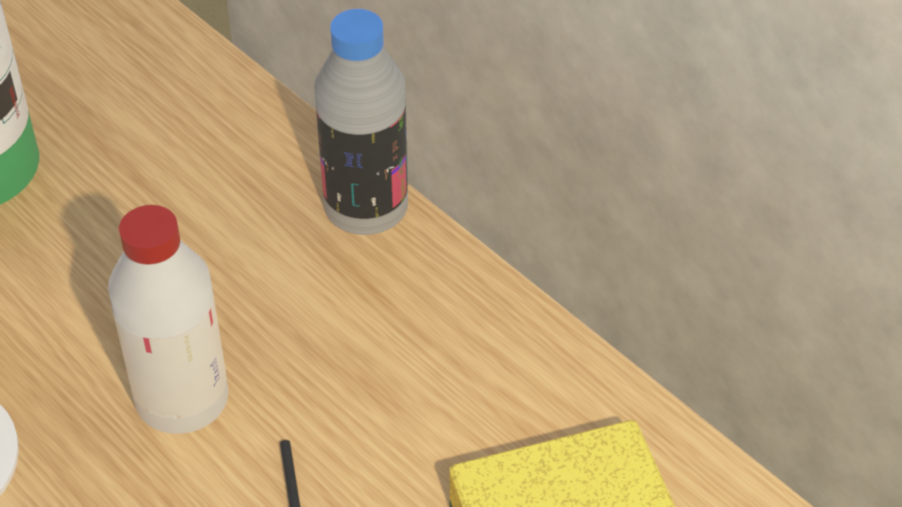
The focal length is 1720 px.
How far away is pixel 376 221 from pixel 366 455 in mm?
167

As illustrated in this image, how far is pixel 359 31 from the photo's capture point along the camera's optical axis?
97.6cm

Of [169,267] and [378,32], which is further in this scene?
[378,32]

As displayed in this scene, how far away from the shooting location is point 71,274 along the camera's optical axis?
1053 mm

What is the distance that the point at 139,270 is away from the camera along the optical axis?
888 mm

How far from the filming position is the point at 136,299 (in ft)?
2.937

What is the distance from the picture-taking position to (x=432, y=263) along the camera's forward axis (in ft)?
3.477

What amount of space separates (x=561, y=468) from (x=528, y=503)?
0.093 ft

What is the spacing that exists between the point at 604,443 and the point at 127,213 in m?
0.282

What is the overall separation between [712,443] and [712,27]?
0.392m

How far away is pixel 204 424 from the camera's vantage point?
978mm

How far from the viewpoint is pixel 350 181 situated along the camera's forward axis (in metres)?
1.039

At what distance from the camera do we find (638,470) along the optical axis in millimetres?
917

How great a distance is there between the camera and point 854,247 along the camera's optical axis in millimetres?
1262

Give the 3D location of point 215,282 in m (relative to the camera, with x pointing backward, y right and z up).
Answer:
(-1.049, -0.144, -0.017)

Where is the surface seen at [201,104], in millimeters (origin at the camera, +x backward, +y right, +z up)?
(-1150, -167, 100)

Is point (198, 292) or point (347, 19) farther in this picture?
point (347, 19)

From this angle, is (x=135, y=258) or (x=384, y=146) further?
(x=384, y=146)

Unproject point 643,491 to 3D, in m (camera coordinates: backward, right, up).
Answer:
(-0.908, 0.102, -0.126)

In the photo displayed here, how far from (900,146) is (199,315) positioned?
519 millimetres

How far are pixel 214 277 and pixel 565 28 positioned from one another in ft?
1.503
